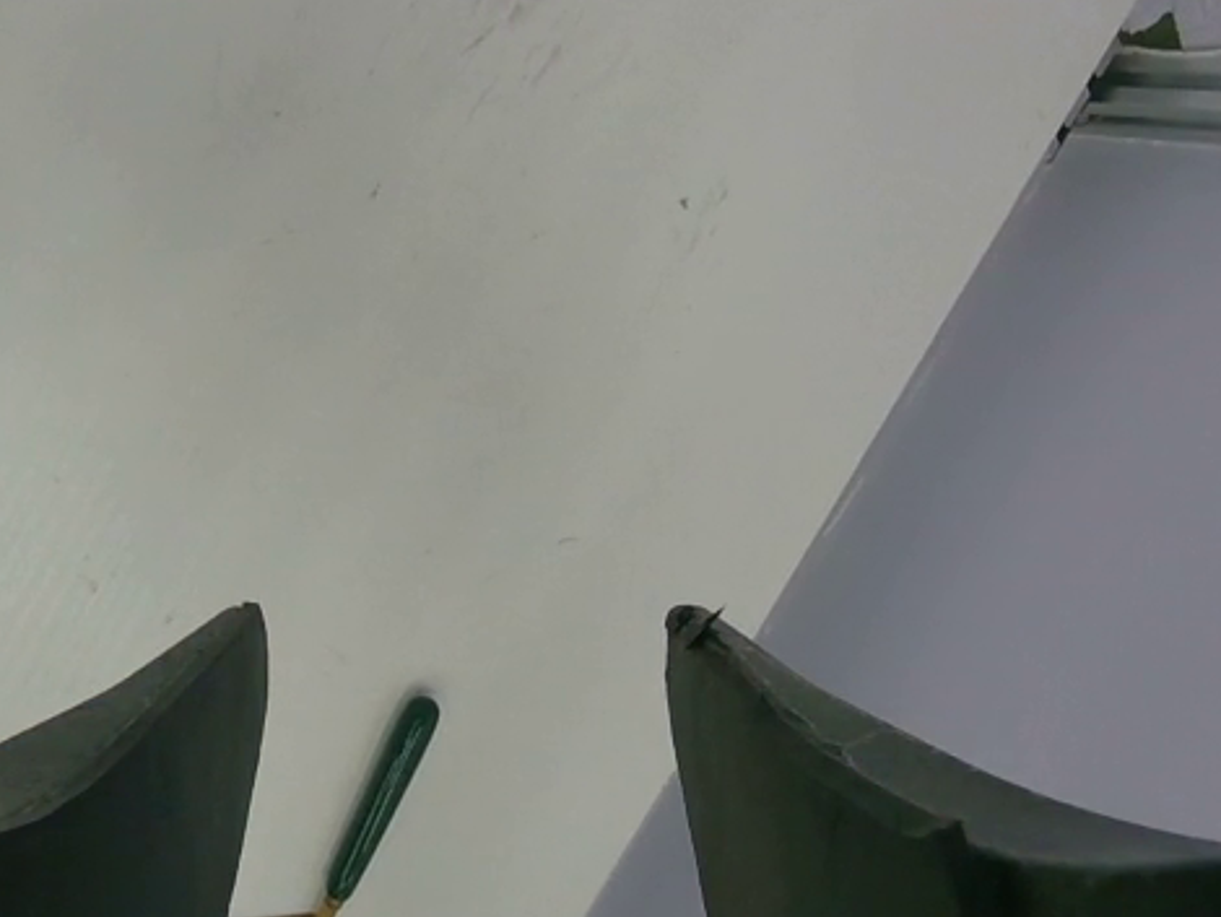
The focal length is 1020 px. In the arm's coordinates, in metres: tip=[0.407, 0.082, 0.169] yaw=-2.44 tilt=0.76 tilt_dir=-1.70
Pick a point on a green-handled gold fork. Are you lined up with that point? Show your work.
Green-handled gold fork: pixel (352, 879)
Going straight down, the gripper lands at: (127, 376)
Error right in the image: about 0.054 m
Error up in the image: about -0.198 m
Image right, in the arm's axes = (cos(yaw), sin(yaw)) = (cos(-2.44), sin(-2.44)) = (-0.764, -0.645)
Image up, in the arm's axes = (-sin(yaw), cos(yaw)) = (0.645, -0.764)
Move = error right * image right + error up * image up = 0.054 * (-0.764, -0.645) + (-0.198) * (0.645, -0.764) = (-0.169, 0.116) m
New position = tip + move = (0.407, 0.082) + (-0.169, 0.116) = (0.238, 0.198) m
Length of the move = sqrt((-0.169)^2 + 0.116^2) = 0.205 m
Lined up (within 0.02 m)? 0.205 >= 0.02, so no
